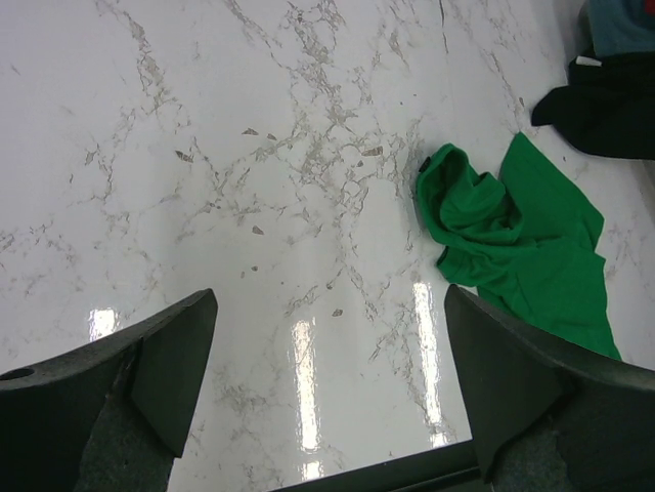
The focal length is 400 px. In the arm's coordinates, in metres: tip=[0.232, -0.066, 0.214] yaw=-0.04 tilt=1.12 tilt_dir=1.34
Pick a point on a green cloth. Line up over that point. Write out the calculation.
Green cloth: pixel (510, 256)
Spot straight below the gripper: (242, 317)
Offset right in the image ~ 0.255 m
Offset up in the image ~ 0.060 m
Image right, in the arm's axes = (cos(yaw), sin(yaw)) = (cos(-0.04), sin(-0.04)) = (0.999, -0.040)
Image up, in the arm's axes = (-sin(yaw), cos(yaw)) = (0.040, 0.999)
Move = offset right * image right + offset up * image up = 0.255 * (0.999, -0.040) + 0.060 * (0.040, 0.999) = (0.257, 0.050) m
New position = tip + move = (0.232, -0.066) + (0.257, 0.050) = (0.489, -0.016) m
Length of the move = sqrt(0.257**2 + 0.050**2) = 0.262 m
Lined up already (within 0.02 m)? 0.262 >= 0.02, so no
